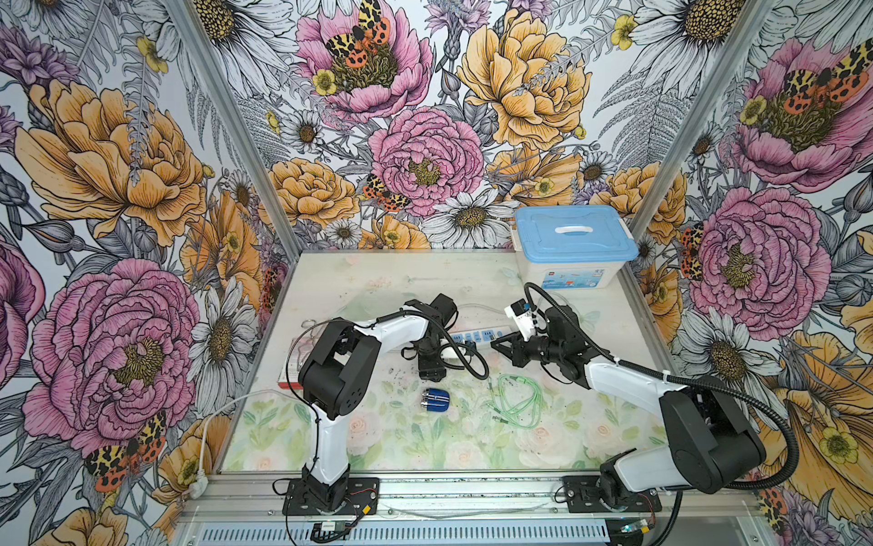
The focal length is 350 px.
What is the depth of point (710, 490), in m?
0.436
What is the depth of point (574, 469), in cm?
79.4
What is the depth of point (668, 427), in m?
0.472
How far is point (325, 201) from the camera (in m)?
1.120
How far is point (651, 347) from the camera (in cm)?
101.6
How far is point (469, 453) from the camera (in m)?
0.812
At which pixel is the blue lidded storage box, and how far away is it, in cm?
(556, 247), 101.6 cm
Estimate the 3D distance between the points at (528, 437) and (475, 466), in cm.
14.6
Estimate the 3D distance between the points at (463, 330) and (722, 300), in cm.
66.0
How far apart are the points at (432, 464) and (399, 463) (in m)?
0.075
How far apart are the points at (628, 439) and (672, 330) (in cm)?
38.9
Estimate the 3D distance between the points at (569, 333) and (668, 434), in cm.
26.0
